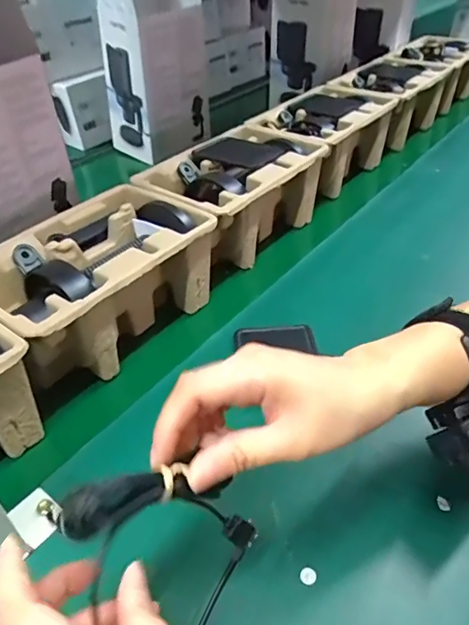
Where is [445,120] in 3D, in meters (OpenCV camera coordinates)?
(0.440, -0.400, 1.014)

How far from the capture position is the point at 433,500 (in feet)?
1.172

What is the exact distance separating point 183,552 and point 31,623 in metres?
0.150

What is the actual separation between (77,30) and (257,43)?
0.569 meters

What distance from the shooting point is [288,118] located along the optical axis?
74.4 cm

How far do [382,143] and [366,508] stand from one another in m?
0.633

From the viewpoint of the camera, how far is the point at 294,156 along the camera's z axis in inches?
24.05

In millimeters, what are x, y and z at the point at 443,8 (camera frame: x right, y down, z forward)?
(784, -1144, 1833)

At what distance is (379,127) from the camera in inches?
30.31

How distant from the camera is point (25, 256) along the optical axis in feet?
1.540

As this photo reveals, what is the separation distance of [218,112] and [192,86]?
292 millimetres

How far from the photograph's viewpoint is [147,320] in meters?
0.528

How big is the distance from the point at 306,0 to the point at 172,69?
0.309 m

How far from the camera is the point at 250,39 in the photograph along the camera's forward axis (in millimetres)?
1278

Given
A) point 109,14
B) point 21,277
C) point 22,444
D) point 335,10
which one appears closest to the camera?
point 22,444

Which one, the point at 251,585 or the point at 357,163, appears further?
the point at 357,163

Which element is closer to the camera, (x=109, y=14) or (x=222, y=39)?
(x=109, y=14)

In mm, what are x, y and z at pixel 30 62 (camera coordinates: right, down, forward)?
(-224, -275, 538)

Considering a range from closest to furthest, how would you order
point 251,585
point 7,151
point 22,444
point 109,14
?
1. point 251,585
2. point 22,444
3. point 7,151
4. point 109,14

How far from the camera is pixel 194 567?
1.072ft

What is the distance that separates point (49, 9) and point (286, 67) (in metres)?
0.463

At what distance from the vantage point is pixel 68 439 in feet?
1.544
